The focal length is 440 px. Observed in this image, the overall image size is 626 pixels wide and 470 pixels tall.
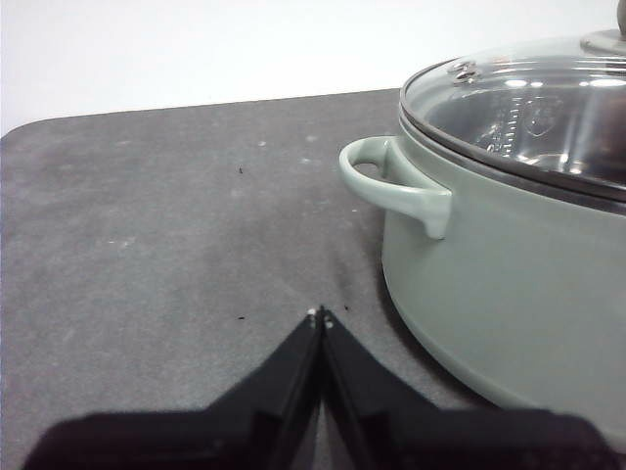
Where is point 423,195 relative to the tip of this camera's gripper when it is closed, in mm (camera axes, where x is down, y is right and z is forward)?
(-44, 44, 58)

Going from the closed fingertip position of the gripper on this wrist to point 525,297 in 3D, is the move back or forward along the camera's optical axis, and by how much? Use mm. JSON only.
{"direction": "forward", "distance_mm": 48}

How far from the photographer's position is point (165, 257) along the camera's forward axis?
377mm

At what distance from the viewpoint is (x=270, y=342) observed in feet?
0.955

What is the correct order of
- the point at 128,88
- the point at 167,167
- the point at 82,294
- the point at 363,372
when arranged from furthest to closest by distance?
1. the point at 128,88
2. the point at 167,167
3. the point at 82,294
4. the point at 363,372

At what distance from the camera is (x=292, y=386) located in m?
0.087

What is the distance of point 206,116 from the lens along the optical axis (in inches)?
27.32

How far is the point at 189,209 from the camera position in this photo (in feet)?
1.463

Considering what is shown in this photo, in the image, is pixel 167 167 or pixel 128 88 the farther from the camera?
pixel 128 88

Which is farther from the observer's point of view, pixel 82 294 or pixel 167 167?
pixel 167 167

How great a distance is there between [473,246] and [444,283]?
1.23 inches

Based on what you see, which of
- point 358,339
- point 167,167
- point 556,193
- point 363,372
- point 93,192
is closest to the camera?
point 363,372

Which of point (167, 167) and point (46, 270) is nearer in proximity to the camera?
point (46, 270)

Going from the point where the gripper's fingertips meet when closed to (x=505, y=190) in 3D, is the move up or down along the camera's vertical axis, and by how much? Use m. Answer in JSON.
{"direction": "up", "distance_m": 0.044}

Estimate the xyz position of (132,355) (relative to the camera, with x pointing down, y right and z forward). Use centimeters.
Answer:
(7.7, -12.0, 28.5)

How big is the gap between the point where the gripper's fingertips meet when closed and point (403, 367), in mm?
156

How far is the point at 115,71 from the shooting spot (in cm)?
70.5

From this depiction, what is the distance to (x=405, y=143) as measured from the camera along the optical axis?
228mm

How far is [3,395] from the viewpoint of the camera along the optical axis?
0.262m

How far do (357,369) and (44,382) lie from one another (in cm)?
25.5

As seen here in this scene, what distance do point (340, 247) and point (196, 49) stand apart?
0.498 metres

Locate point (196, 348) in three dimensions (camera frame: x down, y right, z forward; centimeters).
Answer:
(7.3, -8.1, 28.9)

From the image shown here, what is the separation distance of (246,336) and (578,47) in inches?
12.09

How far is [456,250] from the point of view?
199 millimetres

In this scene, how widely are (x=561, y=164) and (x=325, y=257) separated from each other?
0.192 metres

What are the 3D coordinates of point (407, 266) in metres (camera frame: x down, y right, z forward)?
(0.017, 0.048, 0.243)

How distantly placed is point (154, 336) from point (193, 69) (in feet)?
1.807
